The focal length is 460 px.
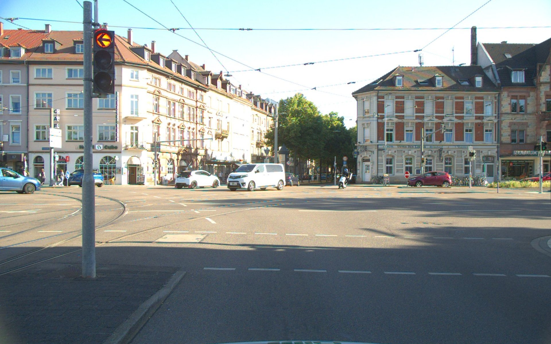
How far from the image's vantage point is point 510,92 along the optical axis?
58254mm

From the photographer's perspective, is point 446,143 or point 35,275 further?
point 446,143

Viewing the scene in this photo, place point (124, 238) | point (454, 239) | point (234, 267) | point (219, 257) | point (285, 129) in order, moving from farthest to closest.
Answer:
1. point (285, 129)
2. point (454, 239)
3. point (124, 238)
4. point (219, 257)
5. point (234, 267)

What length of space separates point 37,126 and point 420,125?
4752cm

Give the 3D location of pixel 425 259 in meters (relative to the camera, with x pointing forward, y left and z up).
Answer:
(8.10, -2.54, -1.50)

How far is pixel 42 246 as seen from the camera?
8.63m

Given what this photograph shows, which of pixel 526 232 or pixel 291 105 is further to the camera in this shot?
pixel 291 105

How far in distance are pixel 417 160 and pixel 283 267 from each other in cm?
5355

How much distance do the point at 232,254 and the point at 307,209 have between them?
9.18 metres

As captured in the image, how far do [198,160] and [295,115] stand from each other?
17.4 metres

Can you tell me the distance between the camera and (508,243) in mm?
9985

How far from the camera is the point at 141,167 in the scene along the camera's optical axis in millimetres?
58472

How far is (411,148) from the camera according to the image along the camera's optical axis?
57.9 meters

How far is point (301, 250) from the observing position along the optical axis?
28.7 ft

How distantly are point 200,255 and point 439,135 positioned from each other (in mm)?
54742

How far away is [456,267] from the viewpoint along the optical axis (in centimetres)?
751

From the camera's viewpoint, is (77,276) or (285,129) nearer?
(77,276)

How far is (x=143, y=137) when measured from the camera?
5858 cm

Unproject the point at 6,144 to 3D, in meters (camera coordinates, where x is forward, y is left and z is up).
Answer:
(56.87, 33.53, 2.96)

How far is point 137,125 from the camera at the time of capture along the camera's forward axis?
5806 cm

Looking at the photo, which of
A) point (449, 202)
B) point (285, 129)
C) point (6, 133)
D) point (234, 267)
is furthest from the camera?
point (285, 129)

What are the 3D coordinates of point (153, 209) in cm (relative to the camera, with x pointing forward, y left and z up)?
(1690, 463, -139)

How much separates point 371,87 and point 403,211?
44111 millimetres
